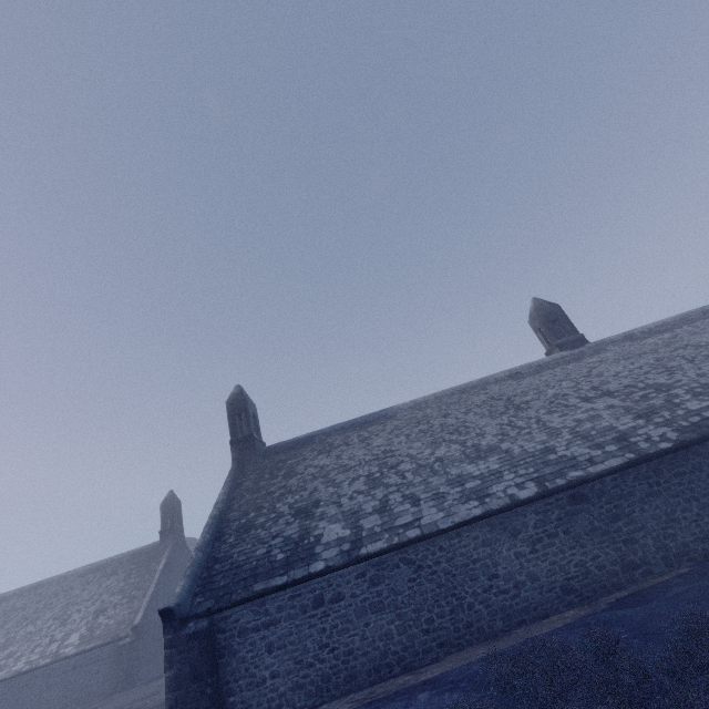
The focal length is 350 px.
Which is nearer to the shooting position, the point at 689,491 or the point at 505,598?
the point at 505,598

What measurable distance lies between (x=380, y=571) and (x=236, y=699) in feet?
16.0

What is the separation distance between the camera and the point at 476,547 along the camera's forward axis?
414 inches

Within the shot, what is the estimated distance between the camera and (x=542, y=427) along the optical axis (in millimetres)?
13984

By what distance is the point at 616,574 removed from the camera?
9.93m

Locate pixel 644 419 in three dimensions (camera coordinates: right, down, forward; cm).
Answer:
(1043, 233, 1277)

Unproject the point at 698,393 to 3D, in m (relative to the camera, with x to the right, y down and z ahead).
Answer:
(12.91, 1.48, 13.30)

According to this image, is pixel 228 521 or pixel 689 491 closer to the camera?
pixel 689 491

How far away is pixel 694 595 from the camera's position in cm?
792

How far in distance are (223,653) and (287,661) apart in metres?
1.84

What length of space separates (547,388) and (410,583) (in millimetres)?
11350

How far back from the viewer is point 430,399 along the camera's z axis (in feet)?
63.3

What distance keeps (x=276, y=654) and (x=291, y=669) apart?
560mm

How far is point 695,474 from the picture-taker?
10914 mm

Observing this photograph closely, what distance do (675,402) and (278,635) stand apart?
616 inches

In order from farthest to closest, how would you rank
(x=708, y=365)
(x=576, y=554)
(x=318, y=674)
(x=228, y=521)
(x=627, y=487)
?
(x=708, y=365) > (x=228, y=521) > (x=627, y=487) > (x=576, y=554) > (x=318, y=674)

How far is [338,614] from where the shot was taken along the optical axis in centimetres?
1005

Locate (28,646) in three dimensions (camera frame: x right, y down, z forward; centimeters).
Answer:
(-2298, 2056, 2497)

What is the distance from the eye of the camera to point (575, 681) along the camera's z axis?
5.78 metres

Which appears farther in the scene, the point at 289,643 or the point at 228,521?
the point at 228,521

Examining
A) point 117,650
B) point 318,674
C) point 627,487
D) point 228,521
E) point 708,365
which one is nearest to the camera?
point 318,674

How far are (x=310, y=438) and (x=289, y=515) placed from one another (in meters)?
5.72

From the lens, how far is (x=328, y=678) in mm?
9414
